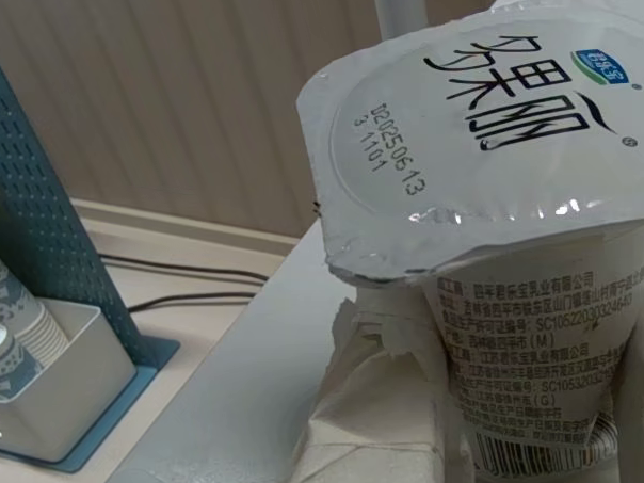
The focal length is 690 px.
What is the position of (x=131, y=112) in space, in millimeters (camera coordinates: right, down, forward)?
(-246, -170, 1009)

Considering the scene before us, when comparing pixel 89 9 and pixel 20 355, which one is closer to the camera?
pixel 20 355

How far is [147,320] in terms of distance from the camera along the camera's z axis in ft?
3.114

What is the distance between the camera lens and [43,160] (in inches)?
28.27

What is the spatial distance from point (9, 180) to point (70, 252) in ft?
0.287

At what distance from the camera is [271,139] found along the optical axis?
2.968 ft

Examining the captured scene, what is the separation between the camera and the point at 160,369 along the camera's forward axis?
0.877m

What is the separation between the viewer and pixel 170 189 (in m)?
1.075

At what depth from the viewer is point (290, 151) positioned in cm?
89.7

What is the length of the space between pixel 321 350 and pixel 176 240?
93.1cm

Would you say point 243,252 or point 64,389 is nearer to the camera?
point 64,389

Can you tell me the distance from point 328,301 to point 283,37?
65.3 centimetres

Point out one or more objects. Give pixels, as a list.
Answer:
- cup (543, 266)

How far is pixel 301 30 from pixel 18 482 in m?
0.566

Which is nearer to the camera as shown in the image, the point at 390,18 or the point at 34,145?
the point at 390,18

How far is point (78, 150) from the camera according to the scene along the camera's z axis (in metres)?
1.134

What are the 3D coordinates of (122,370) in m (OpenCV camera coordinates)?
(-0.224, 0.150, 0.846)

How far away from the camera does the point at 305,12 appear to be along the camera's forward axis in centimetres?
76.1
